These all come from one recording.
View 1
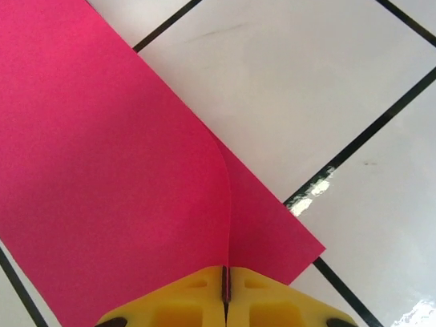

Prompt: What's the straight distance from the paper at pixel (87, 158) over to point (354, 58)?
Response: About 122mm

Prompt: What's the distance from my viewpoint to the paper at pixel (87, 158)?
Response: About 136mm

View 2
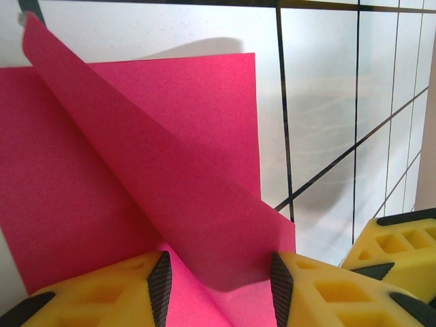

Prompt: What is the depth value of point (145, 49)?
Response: About 81mm

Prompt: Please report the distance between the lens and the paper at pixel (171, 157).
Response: About 72mm

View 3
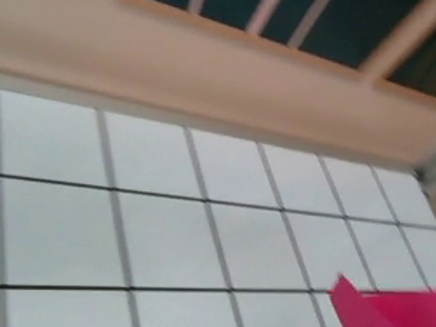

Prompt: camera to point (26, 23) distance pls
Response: About 524mm

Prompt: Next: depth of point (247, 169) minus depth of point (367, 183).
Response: About -120mm

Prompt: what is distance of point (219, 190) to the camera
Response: About 593mm

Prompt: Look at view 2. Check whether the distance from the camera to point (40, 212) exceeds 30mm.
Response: Yes

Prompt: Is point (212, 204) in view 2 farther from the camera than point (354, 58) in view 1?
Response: No

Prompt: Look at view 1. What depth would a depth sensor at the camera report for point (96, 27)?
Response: About 153mm

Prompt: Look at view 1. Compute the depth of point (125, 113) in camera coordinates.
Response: About 140mm

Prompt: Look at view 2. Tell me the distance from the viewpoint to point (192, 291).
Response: About 109mm

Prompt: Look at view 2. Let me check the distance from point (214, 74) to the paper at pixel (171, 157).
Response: About 44mm

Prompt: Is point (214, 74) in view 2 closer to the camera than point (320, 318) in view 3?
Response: Yes

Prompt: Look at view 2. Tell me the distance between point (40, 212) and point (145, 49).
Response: About 54mm

